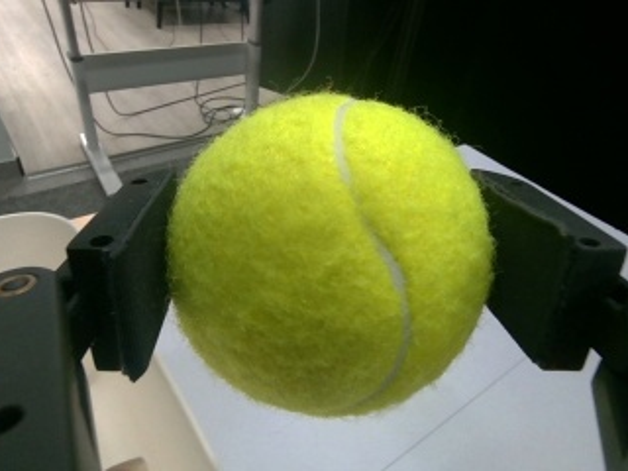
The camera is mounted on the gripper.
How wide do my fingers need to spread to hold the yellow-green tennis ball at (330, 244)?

6.9cm

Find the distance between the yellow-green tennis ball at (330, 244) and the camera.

7.5cm

